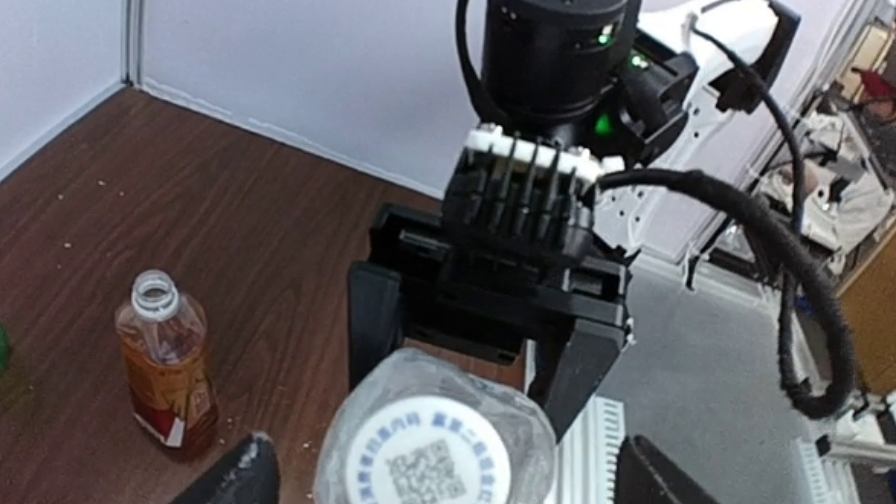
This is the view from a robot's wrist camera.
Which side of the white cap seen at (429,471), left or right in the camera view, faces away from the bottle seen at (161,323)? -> right
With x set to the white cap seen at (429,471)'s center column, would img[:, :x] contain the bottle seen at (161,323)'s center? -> yes
